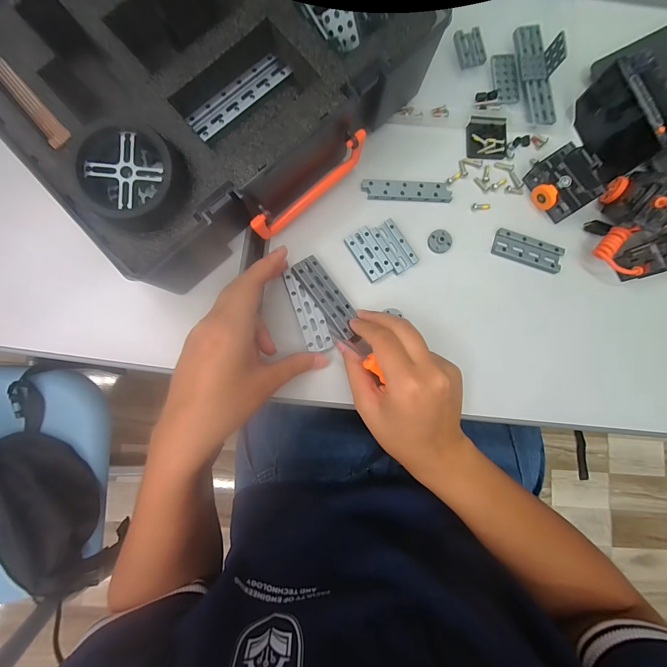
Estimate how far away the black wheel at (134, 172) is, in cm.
21.1
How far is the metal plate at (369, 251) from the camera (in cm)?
28.9
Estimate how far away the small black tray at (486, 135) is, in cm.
30.9
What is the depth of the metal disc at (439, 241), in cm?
29.6
